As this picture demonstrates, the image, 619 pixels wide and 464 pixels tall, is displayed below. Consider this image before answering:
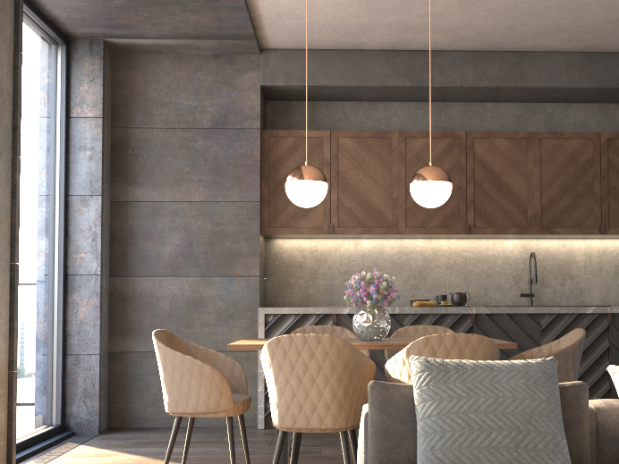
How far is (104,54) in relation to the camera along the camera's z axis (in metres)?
6.26

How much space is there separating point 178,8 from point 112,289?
88.6 inches

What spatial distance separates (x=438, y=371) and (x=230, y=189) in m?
4.01

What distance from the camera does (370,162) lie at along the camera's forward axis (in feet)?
21.6

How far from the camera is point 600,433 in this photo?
2782 mm

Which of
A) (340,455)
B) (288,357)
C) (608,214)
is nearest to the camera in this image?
(288,357)

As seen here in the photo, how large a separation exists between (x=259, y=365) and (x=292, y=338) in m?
2.72

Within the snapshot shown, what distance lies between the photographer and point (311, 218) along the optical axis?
6542mm

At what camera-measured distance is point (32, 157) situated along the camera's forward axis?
559 cm

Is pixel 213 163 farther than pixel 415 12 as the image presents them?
Yes

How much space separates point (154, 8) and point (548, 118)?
3.47m

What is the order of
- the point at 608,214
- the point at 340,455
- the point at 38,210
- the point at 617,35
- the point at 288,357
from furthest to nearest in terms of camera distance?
the point at 608,214 → the point at 617,35 → the point at 38,210 → the point at 340,455 → the point at 288,357

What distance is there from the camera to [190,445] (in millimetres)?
5464

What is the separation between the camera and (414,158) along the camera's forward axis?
21.5 feet

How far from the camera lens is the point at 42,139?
19.0 ft

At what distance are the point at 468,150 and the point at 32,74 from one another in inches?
132

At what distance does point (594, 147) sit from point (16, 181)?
14.7 ft

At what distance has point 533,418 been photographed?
251cm

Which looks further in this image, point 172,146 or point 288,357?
point 172,146

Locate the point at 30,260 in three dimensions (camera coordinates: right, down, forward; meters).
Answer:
(-1.89, 0.20, 5.52)

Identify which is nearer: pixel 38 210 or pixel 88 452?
pixel 88 452

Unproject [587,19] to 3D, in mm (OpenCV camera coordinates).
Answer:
(2032, -1557, 5736)

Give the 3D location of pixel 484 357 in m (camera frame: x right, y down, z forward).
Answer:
(0.80, 0.57, 3.54)
